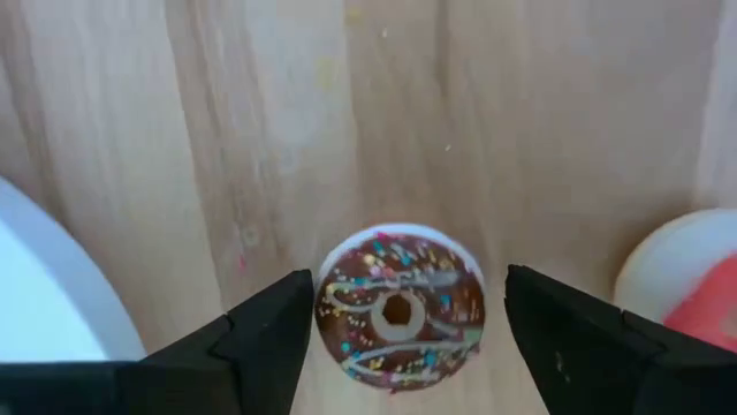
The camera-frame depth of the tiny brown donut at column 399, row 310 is 3.8in.
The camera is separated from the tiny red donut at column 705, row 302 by 3.6in.
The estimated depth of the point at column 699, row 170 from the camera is 3.9in.
